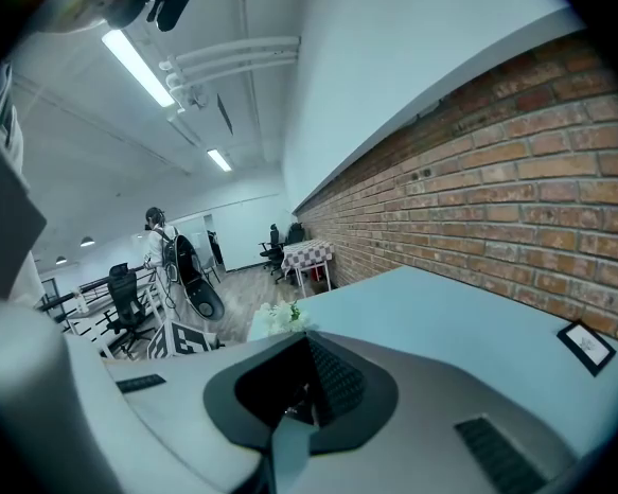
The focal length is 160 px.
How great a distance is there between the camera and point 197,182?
393.9 cm

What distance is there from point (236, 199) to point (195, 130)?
2.557 metres

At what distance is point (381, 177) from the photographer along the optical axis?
81.0 centimetres

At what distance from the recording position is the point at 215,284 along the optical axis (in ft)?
11.748

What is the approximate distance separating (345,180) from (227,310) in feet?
7.870

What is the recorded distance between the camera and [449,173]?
1.389 ft

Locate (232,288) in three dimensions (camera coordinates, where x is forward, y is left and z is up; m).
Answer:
(3.115, 1.605, -0.880)

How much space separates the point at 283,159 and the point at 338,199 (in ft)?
8.403

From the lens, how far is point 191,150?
9.033ft

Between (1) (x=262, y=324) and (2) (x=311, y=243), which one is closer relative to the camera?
(1) (x=262, y=324)

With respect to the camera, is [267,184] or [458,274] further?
[267,184]

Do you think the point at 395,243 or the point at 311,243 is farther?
the point at 311,243

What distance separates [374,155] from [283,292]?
2269 mm

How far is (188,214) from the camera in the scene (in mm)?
4028

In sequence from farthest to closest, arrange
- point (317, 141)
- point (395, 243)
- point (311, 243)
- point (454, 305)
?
point (311, 243) > point (317, 141) > point (395, 243) > point (454, 305)

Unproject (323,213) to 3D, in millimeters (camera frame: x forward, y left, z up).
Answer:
(1999, -189, 427)

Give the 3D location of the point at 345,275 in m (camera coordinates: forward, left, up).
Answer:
(1.746, -0.404, -0.316)

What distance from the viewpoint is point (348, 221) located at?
136.1 centimetres

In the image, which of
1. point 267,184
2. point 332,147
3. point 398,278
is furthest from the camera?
point 267,184

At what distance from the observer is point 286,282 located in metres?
2.897

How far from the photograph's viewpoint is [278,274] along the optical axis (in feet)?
11.432

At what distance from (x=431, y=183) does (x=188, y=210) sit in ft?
17.777

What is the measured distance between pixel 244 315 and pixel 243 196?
11.110 ft
